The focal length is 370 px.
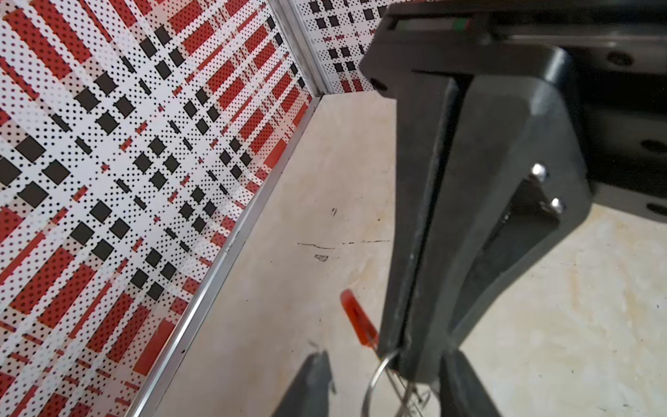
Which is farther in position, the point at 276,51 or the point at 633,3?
the point at 276,51

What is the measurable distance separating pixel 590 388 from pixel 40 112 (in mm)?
617

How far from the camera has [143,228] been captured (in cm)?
56.4

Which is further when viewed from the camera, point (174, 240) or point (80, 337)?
point (174, 240)

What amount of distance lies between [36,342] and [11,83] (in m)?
0.26

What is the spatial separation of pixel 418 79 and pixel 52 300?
518mm

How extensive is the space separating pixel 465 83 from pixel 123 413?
624 mm

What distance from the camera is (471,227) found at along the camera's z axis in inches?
3.56

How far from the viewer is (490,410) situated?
0.07m

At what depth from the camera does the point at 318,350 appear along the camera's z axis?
0.47m

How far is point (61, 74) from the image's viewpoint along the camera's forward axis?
0.45m

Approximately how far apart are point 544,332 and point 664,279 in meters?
0.14

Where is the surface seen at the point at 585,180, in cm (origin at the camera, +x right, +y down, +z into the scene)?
(8.0, -0.8, 10.7)

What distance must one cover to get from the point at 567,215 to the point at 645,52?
52 mm

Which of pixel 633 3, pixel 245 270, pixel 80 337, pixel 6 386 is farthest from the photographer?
pixel 245 270

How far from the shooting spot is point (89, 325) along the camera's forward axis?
51.7 cm

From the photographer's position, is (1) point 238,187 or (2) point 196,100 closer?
(2) point 196,100

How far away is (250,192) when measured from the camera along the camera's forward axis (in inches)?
28.78

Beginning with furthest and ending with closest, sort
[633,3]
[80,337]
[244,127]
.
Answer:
[244,127] > [80,337] > [633,3]

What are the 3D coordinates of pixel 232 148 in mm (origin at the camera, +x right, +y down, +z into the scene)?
(-177, -106, 693)

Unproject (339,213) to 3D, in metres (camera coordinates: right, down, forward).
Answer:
(0.013, 0.005, 0.583)

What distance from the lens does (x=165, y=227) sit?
595 mm

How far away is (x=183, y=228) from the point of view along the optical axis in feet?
2.04
